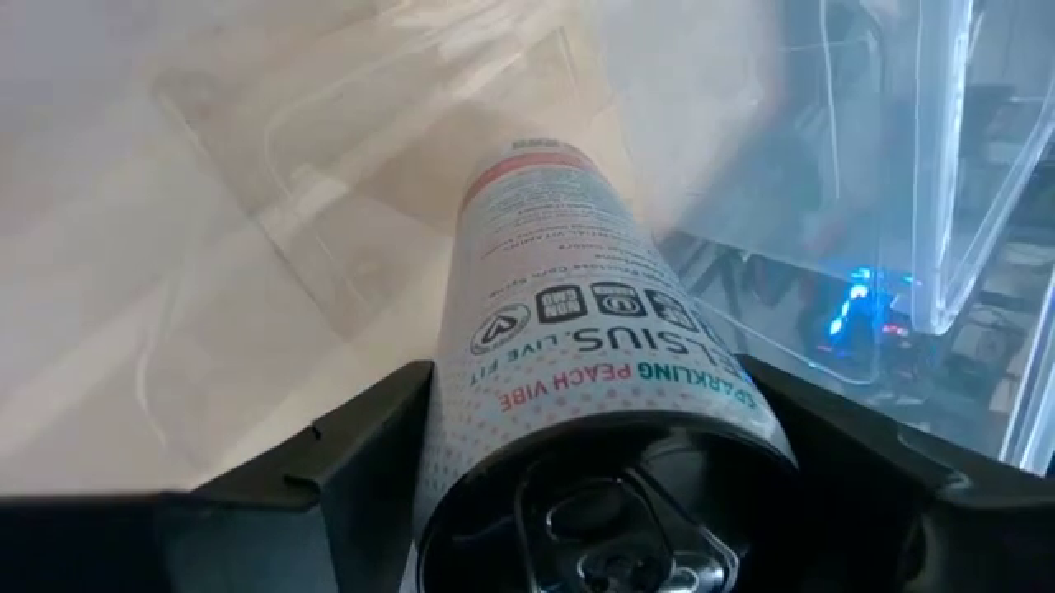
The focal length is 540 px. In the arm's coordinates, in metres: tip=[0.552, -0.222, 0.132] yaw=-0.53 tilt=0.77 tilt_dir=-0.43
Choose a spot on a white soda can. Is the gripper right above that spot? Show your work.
White soda can: pixel (577, 280)
Spot straight below the gripper: (323, 277)
Offset right in the picture ≈ -0.006 m (measured parallel to the ground, though from here the point appears right of the landing spot)
Offset up in the picture ≈ 0.023 m
Picture right, in the arm's axes = (cos(yaw), sin(yaw)) = (cos(-0.53), sin(-0.53)) = (0.863, -0.506)
Picture up, in the arm's axes = (-sin(yaw), cos(yaw)) = (0.506, 0.863)
Move = offset right × picture right + offset up × picture up = -0.006 × (0.863, -0.506) + 0.023 × (0.506, 0.863) = (0.006, 0.023) m
New position = tip + move = (0.552, -0.222) + (0.006, 0.023) = (0.558, -0.199) m
Distance to move = √(0.006² + 0.023²) = 0.024 m
Lined up (within 0.02 m)? 0.024 ≥ 0.02, so no
